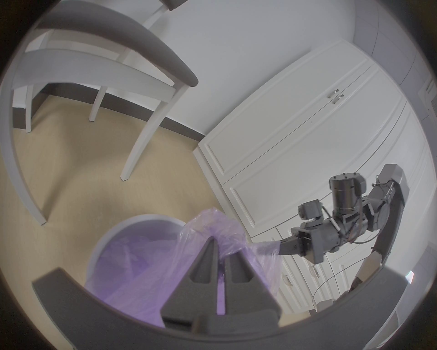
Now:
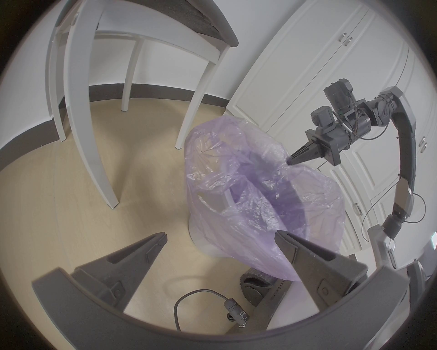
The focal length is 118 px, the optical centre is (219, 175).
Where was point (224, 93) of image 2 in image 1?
[202, 128]
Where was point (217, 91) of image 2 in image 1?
[194, 124]
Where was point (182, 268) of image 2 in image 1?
hidden
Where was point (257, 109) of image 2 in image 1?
[226, 153]
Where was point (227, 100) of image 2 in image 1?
[203, 136]
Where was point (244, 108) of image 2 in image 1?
[214, 149]
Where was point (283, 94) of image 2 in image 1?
[254, 144]
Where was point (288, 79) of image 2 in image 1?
[263, 130]
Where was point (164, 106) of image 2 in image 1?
[133, 126]
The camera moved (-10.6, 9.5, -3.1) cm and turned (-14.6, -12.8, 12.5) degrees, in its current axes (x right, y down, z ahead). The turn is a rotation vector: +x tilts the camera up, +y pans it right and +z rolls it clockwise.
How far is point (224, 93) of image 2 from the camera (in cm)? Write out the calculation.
In image 1: (202, 128)
Lens distortion: too large to triangulate
Depth ≈ 100.5 cm
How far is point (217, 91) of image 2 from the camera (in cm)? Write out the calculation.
In image 1: (194, 124)
Lens distortion: too large to triangulate
Depth ≈ 93.4 cm
